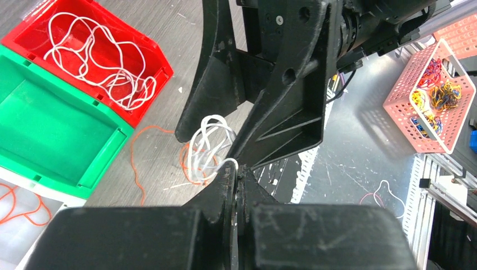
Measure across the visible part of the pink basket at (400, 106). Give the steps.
True span: about 24.5 cm
Opposite edges: (407, 65), (459, 134)
Span in the image = sqrt((459 - 407)^2 + (134 - 65)^2) = 86 px
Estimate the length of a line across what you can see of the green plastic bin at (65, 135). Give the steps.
True span: about 12.1 cm
Opposite edges: (17, 173), (69, 84)
Span in the image = sqrt((69 - 17)^2 + (173 - 84)^2) = 103 px
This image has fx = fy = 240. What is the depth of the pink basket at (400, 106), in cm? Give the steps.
Depth = focal length * true span / span in the image = 240 * 24.5 / 86 = 68.4 cm
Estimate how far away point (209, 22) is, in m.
0.19
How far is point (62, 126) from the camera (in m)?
0.37
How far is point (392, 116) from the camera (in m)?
0.69
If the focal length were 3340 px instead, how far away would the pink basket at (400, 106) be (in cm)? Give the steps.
Depth = focal length * true span / span in the image = 3340 * 24.5 / 86 = 951.5 cm
